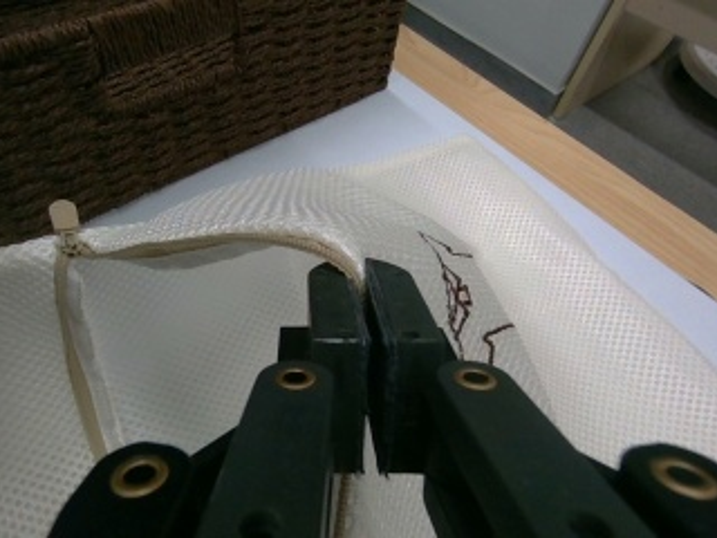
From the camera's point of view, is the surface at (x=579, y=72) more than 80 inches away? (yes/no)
no
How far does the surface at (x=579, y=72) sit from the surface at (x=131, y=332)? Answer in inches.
56.2 inches
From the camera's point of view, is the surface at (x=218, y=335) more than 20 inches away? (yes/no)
no
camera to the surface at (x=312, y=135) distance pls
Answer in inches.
14.5 inches
